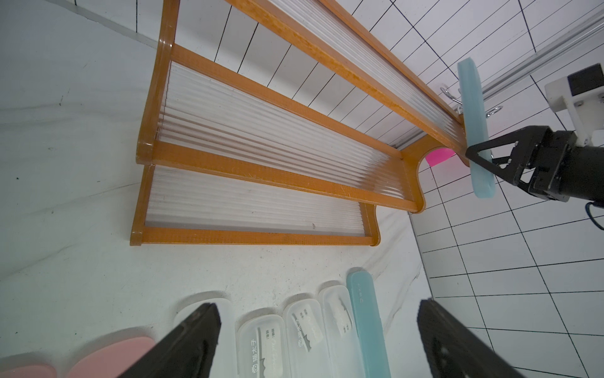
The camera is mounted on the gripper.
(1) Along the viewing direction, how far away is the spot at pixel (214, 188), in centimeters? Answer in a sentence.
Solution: The camera is separated from the spot at pixel (214, 188) by 36.5 centimeters.
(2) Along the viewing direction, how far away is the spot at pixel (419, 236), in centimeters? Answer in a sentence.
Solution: The camera is separated from the spot at pixel (419, 236) by 75.6 centimeters.
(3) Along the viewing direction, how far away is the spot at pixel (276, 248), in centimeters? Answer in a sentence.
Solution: The camera is separated from the spot at pixel (276, 248) by 40.4 centimeters.
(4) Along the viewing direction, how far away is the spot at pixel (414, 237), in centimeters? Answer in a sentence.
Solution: The camera is separated from the spot at pixel (414, 237) by 74.2 centimeters.
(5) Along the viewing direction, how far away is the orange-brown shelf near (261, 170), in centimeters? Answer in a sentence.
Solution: The camera is separated from the orange-brown shelf near (261, 170) by 25.7 centimeters.
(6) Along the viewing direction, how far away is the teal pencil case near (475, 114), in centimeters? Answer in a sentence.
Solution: The camera is separated from the teal pencil case near (475, 114) by 29.4 centimeters.
